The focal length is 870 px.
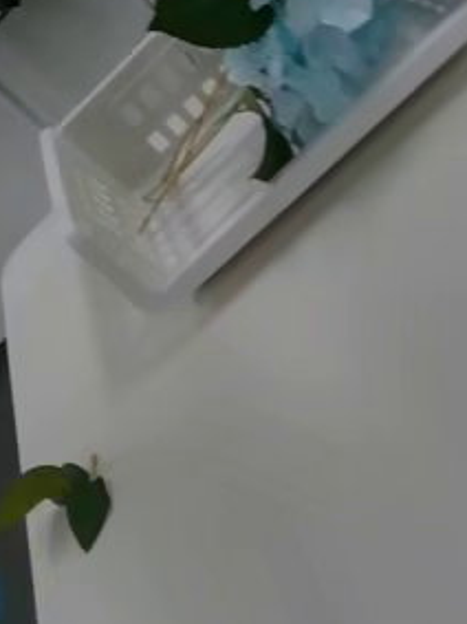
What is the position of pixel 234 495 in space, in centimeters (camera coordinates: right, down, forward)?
(0.0, 11.0, 53.4)

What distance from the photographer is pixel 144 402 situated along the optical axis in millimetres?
661

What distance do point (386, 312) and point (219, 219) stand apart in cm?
23.0

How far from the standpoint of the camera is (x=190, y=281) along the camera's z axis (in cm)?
66.2

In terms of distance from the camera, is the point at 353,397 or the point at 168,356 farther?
the point at 168,356

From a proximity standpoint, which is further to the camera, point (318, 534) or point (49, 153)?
point (49, 153)

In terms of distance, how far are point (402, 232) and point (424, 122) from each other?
108mm

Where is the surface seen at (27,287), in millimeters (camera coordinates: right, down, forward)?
(-232, -28, 959)

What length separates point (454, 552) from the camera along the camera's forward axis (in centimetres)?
41.4

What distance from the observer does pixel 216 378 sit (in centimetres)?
61.8

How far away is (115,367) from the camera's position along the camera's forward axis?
721 mm

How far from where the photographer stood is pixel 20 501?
0.624 m

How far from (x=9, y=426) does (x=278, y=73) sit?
1963 millimetres

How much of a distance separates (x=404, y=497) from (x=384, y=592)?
0.049 m

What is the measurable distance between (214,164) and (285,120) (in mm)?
179

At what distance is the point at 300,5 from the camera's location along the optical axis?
0.598 meters

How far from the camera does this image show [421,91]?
662mm

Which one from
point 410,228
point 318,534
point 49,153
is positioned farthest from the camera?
point 49,153

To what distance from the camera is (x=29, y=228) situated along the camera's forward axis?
2.543m

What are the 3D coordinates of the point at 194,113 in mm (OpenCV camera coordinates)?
(-39, -199, 861)

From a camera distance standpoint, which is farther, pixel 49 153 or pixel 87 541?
pixel 49 153

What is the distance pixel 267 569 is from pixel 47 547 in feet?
0.714

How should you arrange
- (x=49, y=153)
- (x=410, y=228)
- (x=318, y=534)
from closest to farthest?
(x=318, y=534), (x=410, y=228), (x=49, y=153)
